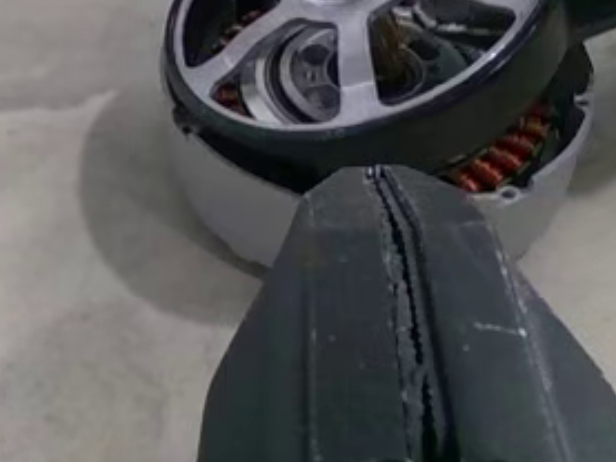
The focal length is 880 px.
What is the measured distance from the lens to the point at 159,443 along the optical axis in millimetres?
161

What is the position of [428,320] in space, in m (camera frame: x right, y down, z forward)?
(0.009, 0.007, 0.069)

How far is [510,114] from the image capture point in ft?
0.520

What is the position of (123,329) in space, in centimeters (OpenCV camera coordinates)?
(-3.7, 1.9, 17.5)

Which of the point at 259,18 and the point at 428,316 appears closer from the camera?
the point at 428,316

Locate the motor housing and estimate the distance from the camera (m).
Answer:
(525, 154), 0.173 m

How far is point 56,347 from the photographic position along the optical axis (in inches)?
6.76

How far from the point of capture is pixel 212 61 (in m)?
0.172

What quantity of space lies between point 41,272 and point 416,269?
12.8 cm

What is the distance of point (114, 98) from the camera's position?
0.220 meters

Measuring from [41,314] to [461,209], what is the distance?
117 millimetres

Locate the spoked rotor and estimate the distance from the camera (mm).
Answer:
[359,12], 166 mm

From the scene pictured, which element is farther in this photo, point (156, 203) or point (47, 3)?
point (47, 3)

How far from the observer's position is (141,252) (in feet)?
0.619

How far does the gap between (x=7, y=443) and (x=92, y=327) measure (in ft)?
0.089

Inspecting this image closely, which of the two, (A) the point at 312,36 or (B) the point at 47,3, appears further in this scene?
(B) the point at 47,3

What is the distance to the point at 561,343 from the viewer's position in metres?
0.072

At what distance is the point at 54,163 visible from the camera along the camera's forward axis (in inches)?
8.04
